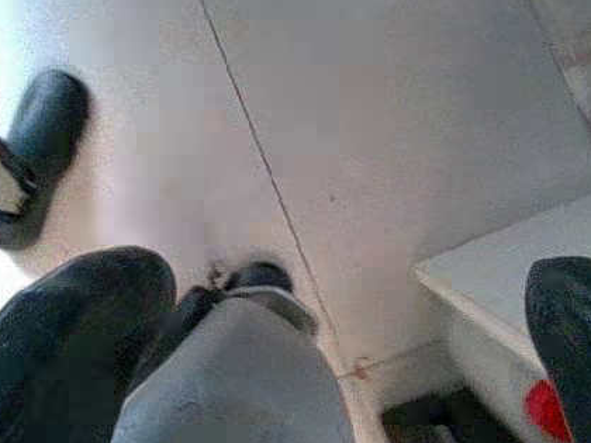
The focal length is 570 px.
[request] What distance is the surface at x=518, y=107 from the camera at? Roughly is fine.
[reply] about 0.60 m
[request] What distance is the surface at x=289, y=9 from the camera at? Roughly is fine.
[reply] about 0.59 m
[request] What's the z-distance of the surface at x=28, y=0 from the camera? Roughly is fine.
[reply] about 0.59 m
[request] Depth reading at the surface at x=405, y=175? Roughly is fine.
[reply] about 0.60 m
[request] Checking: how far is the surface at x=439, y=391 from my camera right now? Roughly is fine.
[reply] about 0.61 m
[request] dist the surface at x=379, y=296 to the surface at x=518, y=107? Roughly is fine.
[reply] about 0.25 m
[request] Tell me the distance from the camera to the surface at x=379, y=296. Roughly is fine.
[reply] about 0.61 m
